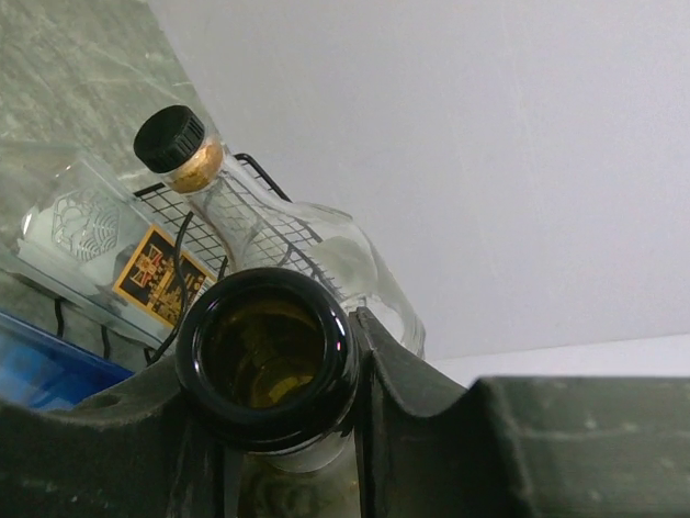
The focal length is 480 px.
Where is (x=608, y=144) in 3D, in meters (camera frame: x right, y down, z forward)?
(0.245, -0.107, 0.453)

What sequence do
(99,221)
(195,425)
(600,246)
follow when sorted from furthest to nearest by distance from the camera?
(600,246), (99,221), (195,425)

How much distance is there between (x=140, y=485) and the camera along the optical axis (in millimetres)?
58

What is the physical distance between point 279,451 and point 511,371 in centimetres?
57.3

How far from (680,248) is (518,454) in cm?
57.6

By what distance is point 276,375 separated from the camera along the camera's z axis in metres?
0.117

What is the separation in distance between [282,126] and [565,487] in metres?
0.496

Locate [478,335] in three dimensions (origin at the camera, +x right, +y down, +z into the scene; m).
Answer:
(0.172, 0.099, 0.626)

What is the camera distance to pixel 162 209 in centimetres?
28.6

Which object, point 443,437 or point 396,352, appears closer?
point 443,437

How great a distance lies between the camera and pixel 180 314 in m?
0.292

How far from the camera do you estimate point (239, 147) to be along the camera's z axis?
517 millimetres

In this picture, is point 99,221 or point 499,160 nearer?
point 99,221

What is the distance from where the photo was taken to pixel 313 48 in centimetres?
44.4

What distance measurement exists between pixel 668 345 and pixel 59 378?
60.9cm

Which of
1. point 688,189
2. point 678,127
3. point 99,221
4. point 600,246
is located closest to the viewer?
point 99,221

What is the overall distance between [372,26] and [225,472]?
413mm

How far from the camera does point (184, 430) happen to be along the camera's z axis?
0.075 metres

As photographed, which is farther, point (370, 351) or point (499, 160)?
point (499, 160)

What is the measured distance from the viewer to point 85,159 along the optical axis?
0.234m

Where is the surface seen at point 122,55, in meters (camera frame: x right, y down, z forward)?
(-0.190, -0.173, 0.392)

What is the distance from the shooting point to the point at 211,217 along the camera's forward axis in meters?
0.212
